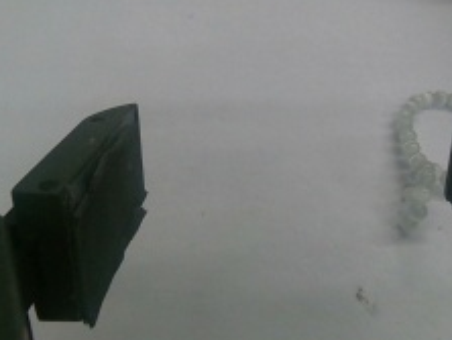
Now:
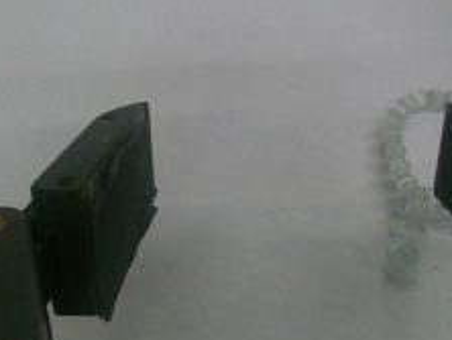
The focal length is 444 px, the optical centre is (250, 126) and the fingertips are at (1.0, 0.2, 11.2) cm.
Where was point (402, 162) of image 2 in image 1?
[413, 144]
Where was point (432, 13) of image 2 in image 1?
[439, 31]
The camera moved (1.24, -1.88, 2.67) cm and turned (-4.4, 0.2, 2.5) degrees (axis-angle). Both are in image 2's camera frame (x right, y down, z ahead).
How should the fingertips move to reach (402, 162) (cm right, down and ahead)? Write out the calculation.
Same point in image 1: (413, 144)
Lens distortion: small
Without the rotation = (413, 144) rotated by (4.4, -0.2, -2.5) degrees = (411, 103)
Parallax in y = 103 − 162 = -59 px
Pixels from centre = 103 − 126 = -23 px
Depth = (focal length × move down − pixels from centre × move ahead) / parallax = (444 × (-1.88) − (-23) × 2.67) / (-59) = (-834.72 − (-61.41)) / (-59) = -773.31 / (-59) = 13.1 cm
Right of the camera = (x − centre x) × depth / focal length = (402 − 250) × 13.1 / 444 = 4.5 cm
Down from the camera = (y − centre y) × depth / focal length = (162 − 126) × 13.1 / 444 = 1.1 cm
Offset = (right, down, depth) − fingertips = (4.5, 1.1, 13.1) − (1.0, 0.2, 11.2) = (3.5, 0.9, 1.9) cm
Is that point where the fingertips would close? no
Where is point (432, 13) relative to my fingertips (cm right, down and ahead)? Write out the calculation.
Same point in image 1: (439, 31)
Lens distortion: small
Without the rotation = (439, 31) rotated by (4.4, -0.2, -2.5) degrees = (436, -14)
Parallax in y = -14 − 13 = -27 px
Pixels from centre = -14 − 126 = -140 px
Depth = (focal length × move down − pixels from centre × move ahead) / parallax = (444 × (-1.88) − (-140) × 2.67) / (-27) = (-834.72 − (-373.8)) / (-27) = -460.92 / (-27) = 17.1 cm
Right of the camera = (x − centre x) × depth / focal length = (432 − 250) × 17.1 / 444 = 7.0 cm
Down from the camera = (y − centre y) × depth / focal length = (13 − 126) × 17.1 / 444 = -4.4 cm
Offset = (right, down, depth) − fingertips = (7.0, -4.4, 17.1) − (1.0, 0.2, 11.2) = (6.0, -4.6, 5.9) cm
Is that point where the fingertips would close? no
